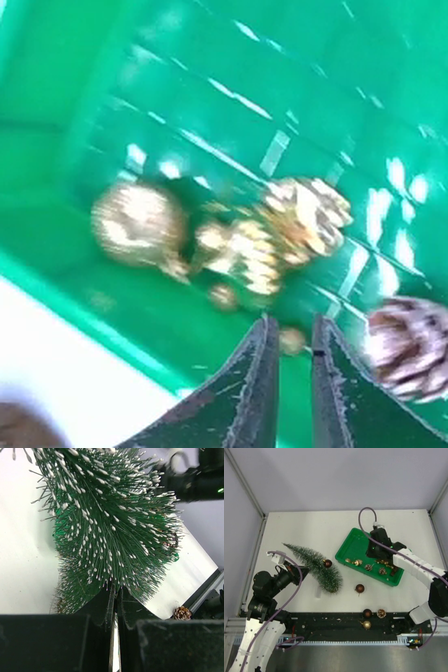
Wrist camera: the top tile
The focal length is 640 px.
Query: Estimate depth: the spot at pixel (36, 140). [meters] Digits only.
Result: 0.284
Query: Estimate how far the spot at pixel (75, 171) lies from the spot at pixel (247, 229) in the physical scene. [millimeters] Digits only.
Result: 101
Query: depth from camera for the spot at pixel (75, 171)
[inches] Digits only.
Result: 12.0
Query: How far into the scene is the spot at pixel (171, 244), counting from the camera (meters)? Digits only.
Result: 0.267
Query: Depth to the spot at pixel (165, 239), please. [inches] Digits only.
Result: 10.4
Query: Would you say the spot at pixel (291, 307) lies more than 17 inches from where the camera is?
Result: no
